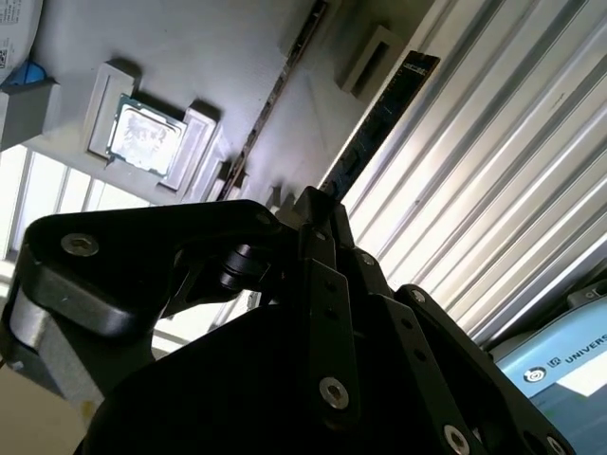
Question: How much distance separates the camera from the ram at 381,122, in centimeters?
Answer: 13.7 cm or so.

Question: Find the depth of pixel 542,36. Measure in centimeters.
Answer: Looks like 20.8 cm.

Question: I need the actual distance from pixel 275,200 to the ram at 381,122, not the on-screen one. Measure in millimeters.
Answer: My estimate is 117 mm.

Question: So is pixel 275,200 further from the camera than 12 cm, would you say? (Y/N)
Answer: Y.

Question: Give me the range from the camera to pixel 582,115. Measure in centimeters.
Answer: Looks like 23.1 cm.

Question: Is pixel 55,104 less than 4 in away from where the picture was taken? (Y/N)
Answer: N.

